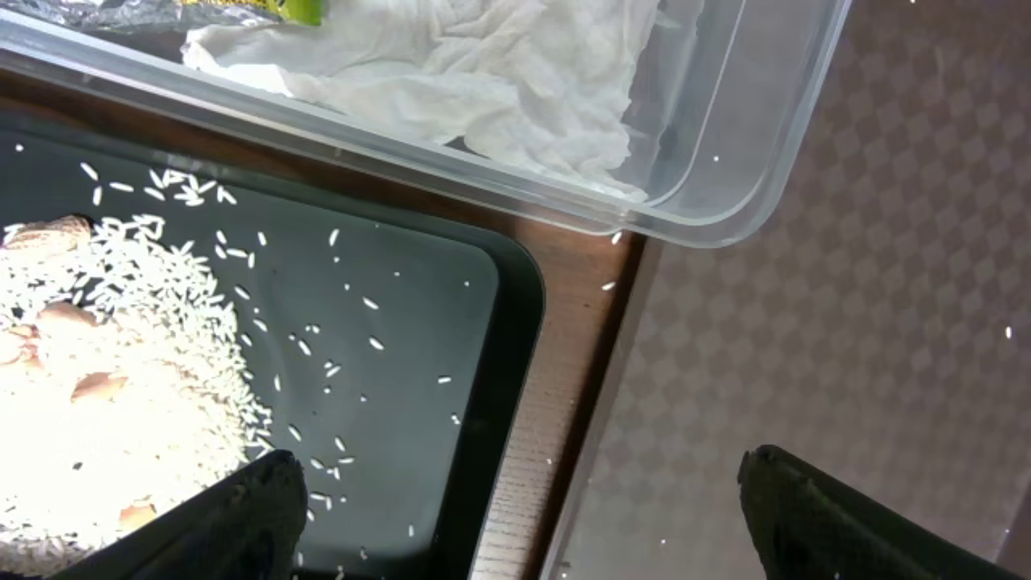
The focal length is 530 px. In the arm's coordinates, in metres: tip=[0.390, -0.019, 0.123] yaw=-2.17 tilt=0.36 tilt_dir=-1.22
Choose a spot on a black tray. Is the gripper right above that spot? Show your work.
Black tray: pixel (482, 379)
Going straight down, the gripper lands at: (450, 321)
Error right in the image ≈ 0.014 m
Error up in the image ≈ -0.026 m
Image right, in the arm's axes = (cos(yaw), sin(yaw)) = (cos(-2.17), sin(-2.17)) = (-0.564, -0.826)
Image up, in the arm's axes = (-sin(yaw), cos(yaw)) = (0.826, -0.564)
Move = error right * image right + error up * image up = 0.014 * (-0.564, -0.826) + (-0.026) * (0.826, -0.564) = (-0.029, 0.003) m
New position = tip + move = (0.390, -0.019) + (-0.029, 0.003) = (0.361, -0.016) m
Length of the move = sqrt((-0.029)^2 + 0.003^2) = 0.029 m
Lined up (within 0.02 m)? 0.029 >= 0.02, so no
